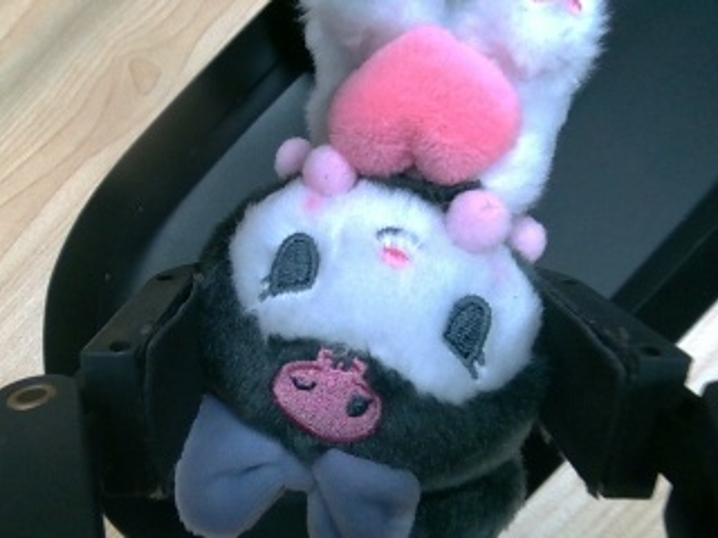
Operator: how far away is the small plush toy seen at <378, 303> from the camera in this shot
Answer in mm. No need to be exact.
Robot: 69
